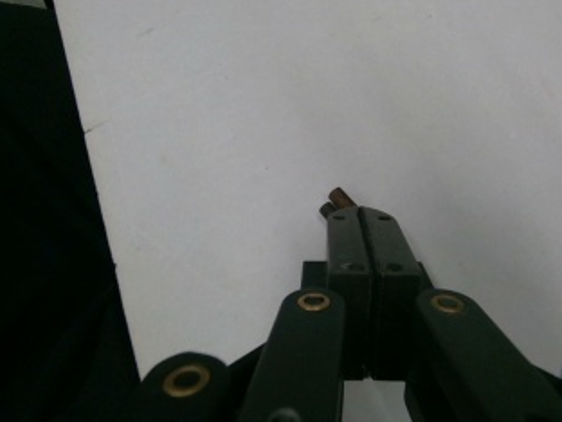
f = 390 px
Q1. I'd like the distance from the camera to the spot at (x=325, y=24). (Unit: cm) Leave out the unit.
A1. 14.4

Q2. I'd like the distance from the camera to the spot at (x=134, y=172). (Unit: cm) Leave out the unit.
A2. 13.2

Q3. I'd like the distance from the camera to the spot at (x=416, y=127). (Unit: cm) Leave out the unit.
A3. 12.3

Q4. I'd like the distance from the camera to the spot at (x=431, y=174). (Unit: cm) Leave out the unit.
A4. 11.6

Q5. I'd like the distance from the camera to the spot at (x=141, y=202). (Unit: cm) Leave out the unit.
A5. 12.7

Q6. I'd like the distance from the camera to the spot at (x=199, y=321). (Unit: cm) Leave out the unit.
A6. 11.0

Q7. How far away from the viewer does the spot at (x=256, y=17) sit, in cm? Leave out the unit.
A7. 15.1

